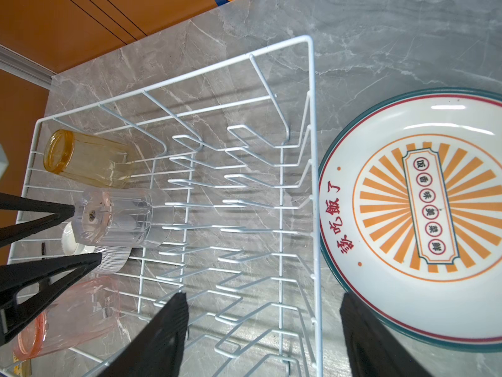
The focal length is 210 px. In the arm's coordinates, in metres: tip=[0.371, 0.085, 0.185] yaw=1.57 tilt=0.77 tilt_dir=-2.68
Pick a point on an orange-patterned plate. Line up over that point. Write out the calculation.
Orange-patterned plate: pixel (447, 183)
Where the gripper would land: (323, 257)
Offset right in the image ~ 0.118 m
Offset up in the image ~ 0.067 m
Image right, in the arm's axes = (cos(yaw), sin(yaw)) = (cos(1.57), sin(1.57)) = (0.001, 1.000)
Image up, in the arm's axes = (-sin(yaw), cos(yaw)) = (-1.000, 0.001)
Move = offset right * image right + offset up * image up = 0.118 * (0.001, 1.000) + 0.067 * (-1.000, 0.001) = (-0.067, 0.118) m
Goal = tip + move = (0.371, 0.085) + (-0.067, 0.118) = (0.304, 0.203) m
Distance to move = sqrt((-0.067)**2 + 0.118**2) = 0.136 m
Lined up before moving (within 0.02 m)? 0.136 >= 0.02, so no
